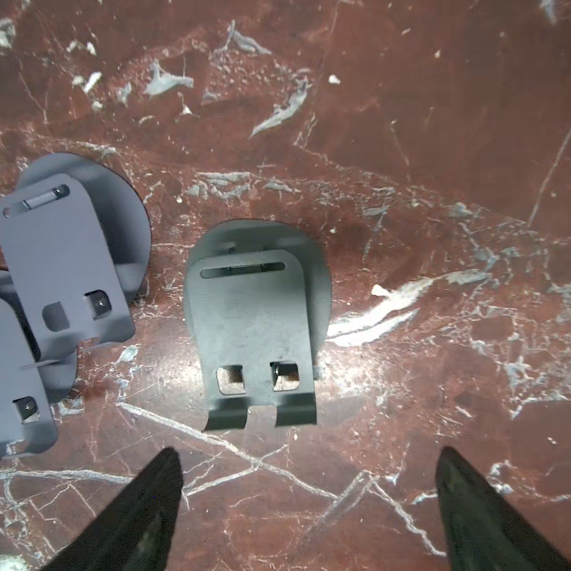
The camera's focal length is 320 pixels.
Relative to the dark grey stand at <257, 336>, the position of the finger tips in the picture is lower.
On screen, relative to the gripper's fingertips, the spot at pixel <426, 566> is lower.
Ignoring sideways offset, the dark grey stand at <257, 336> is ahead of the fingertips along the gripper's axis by 72 mm.
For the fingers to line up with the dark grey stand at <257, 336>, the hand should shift 26 mm left.
